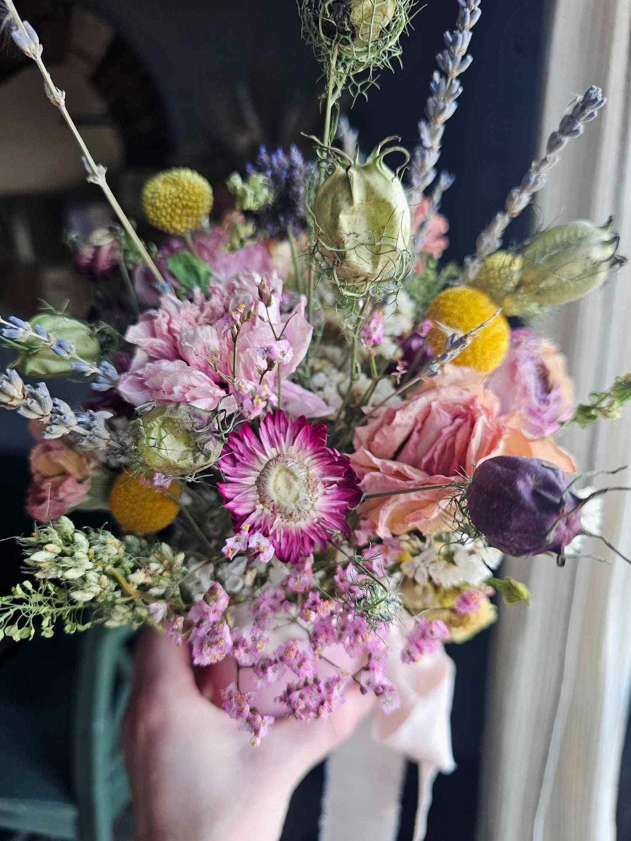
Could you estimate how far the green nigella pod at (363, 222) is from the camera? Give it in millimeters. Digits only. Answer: 177
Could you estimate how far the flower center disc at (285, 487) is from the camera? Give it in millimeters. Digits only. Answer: 196
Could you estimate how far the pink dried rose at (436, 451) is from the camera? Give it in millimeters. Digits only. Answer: 206
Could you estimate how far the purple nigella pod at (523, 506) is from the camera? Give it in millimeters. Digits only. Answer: 172
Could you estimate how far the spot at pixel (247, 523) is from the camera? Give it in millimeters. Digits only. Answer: 191
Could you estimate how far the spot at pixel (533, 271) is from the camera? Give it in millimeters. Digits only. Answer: 231
